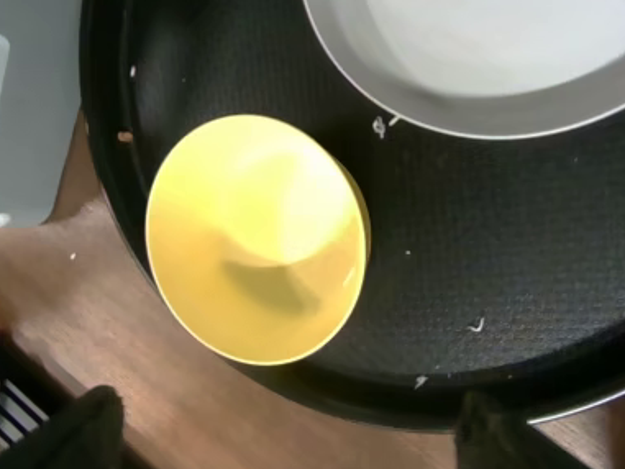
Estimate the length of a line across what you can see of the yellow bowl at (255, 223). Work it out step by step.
Actual size ≈ 11.7 cm
Edge pixels: (177, 318), (335, 160)
Size in pixels = √((335 − 177)² + (318 − 160)²) = 223 px
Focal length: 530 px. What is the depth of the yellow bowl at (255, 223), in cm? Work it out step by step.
Distance from the camera = focal length × actual size / size in pixels = 530 × 11.7 / 223 = 27.8 cm
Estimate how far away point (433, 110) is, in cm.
24.6
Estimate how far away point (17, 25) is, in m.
0.29
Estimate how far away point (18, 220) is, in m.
0.37
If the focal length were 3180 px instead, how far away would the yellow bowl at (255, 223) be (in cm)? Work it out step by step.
Distance from the camera = focal length × actual size / size in pixels = 3180 × 11.7 / 223 = 166.8 cm
